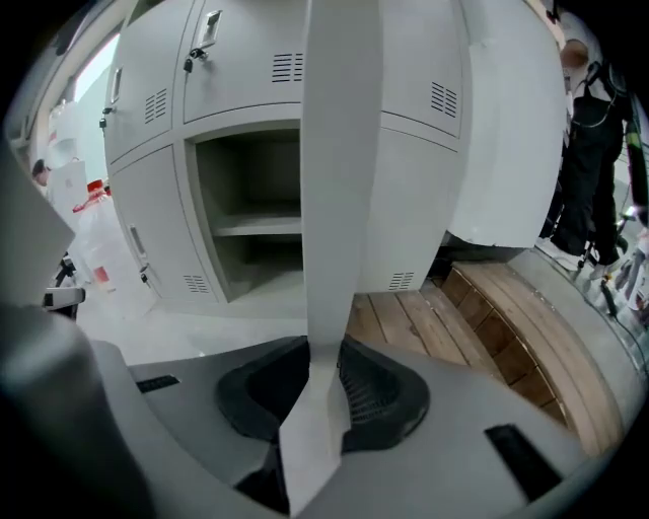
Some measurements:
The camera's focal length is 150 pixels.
What's the camera depth reading for point (291, 268)?
Options: 40.4 cm | 56.8 cm
56.8 cm
Please compute the straight-line distance between point (204, 204) and point (287, 273).
Options: 200.4 cm | 33.9 cm | 61.3 cm | 110.8 cm
33.9 cm
Point (221, 344) is less than 20 cm from camera, true?
Options: No | Yes
No
i need the depth for point (219, 265)
Options: 35.4 cm | 56.6 cm | 90.3 cm | 144.2 cm
35.4 cm
How far off is point (211, 209) from whoever took this picture?
Options: 122.1 cm | 31.8 cm | 62.3 cm
31.8 cm
